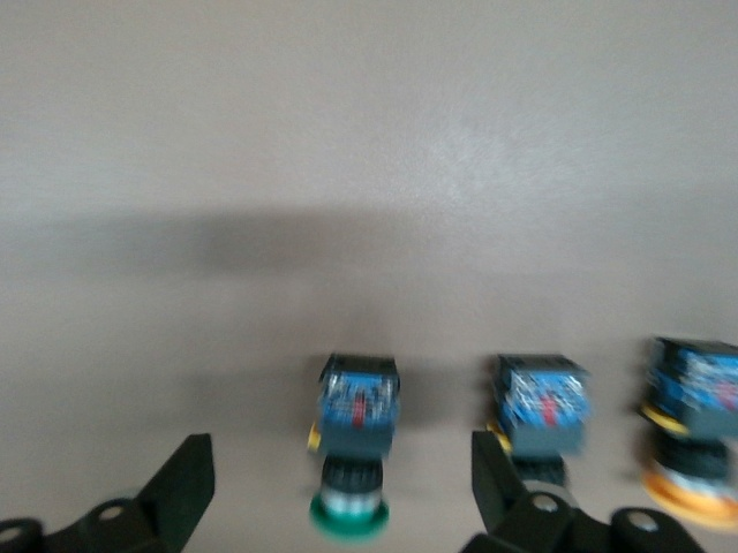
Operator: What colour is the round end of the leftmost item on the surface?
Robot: Green
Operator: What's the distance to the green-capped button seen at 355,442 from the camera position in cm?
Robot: The range from the camera to the green-capped button seen at 355,442 is 19 centimeters.
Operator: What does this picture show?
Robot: Three push-button switches with blue bodies lie in a row on a plain greyish surface, with the black fingers of a gripper at the bottom edge.
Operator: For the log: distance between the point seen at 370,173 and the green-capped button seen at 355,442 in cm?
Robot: Going straight from the point seen at 370,173 to the green-capped button seen at 355,442 covers 12 centimeters.
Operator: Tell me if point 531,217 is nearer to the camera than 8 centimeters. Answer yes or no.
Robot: No
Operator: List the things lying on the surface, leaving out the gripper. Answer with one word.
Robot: Buttons
